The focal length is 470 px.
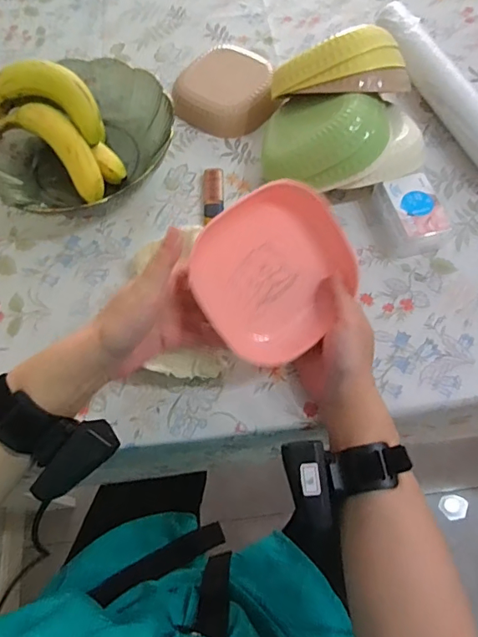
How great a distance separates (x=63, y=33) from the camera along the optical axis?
0.729m

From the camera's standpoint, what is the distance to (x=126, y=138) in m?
0.627

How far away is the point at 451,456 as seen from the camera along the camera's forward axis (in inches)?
44.26

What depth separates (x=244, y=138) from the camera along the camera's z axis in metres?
0.610

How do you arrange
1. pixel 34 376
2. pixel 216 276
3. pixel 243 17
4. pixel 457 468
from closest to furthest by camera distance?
pixel 34 376 < pixel 216 276 < pixel 243 17 < pixel 457 468

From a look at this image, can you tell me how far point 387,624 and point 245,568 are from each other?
294 millimetres

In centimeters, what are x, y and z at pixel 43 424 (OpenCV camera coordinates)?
(-14.8, 8.0, 35.9)

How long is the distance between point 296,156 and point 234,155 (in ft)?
0.378

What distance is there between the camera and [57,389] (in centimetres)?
35.4

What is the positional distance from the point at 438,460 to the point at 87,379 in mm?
1011

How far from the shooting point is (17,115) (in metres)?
0.558

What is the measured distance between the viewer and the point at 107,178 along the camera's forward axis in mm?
564

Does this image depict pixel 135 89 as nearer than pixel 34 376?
No

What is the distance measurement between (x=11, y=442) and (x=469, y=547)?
103.0 centimetres

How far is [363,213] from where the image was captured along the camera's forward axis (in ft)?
1.788

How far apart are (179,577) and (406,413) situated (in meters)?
0.342

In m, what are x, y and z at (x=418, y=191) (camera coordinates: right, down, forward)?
(0.197, -0.139, 0.517)

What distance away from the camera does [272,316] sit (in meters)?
0.435

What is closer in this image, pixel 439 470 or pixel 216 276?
pixel 216 276

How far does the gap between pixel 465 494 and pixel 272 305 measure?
0.914 m

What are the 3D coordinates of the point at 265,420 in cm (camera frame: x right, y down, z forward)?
(2.5, 9.8, 45.0)

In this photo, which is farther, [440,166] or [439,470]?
[439,470]

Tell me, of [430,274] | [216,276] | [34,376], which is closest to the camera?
[34,376]
